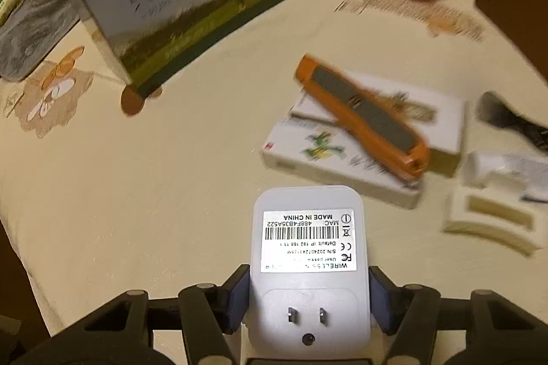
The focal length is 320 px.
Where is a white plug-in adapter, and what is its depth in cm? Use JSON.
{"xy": [308, 310], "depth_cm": 13.3}
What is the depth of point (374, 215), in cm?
24.9
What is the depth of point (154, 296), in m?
0.232
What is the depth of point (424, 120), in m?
0.241
